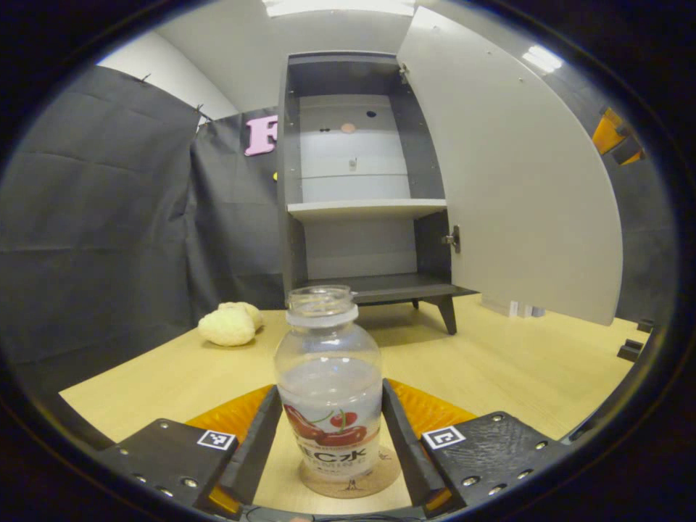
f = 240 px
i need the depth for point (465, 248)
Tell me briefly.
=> About 431 millimeters from the camera.
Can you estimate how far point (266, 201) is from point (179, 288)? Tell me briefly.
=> Estimated: 650 millimeters.
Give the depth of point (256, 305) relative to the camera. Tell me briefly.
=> I'd say 1002 millimeters.
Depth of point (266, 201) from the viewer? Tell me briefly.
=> I'd say 1051 millimeters.
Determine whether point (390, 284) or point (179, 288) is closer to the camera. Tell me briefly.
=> Point (390, 284) is in front.
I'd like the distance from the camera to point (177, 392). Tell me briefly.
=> It's about 249 millimeters away.
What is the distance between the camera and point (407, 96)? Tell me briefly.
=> Looks like 553 millimeters.
